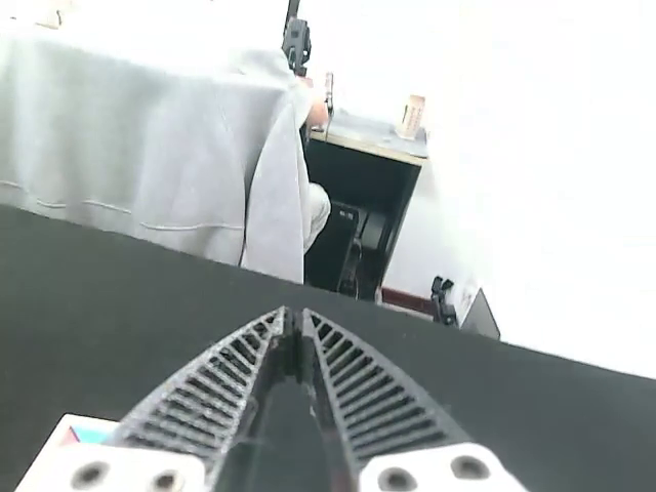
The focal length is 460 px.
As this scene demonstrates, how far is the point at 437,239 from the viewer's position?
6.623ft

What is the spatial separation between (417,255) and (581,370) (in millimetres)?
1584

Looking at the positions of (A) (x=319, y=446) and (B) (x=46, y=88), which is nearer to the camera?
(A) (x=319, y=446)

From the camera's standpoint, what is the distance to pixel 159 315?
0.502 m

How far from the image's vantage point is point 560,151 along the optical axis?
3.713ft

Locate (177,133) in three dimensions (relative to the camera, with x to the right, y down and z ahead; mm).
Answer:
(-231, -169, 748)

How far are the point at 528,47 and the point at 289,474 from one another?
146.6 cm

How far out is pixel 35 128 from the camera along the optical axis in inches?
29.07

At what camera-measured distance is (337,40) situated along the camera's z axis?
2.004m

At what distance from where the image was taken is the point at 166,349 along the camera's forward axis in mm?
460

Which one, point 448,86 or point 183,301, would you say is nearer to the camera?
point 183,301

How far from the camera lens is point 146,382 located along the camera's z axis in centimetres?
42.0

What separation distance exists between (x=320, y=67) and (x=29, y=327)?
183.6 cm

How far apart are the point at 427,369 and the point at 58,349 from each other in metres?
0.367

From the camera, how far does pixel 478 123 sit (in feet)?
5.666

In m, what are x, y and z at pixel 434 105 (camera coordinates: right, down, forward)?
(0.503, -0.601, 2.096)

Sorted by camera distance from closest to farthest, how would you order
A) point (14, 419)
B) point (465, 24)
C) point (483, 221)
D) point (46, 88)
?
1. point (14, 419)
2. point (46, 88)
3. point (483, 221)
4. point (465, 24)

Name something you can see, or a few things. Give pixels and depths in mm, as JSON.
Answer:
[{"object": "dark desk", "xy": [359, 205], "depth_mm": 2035}]
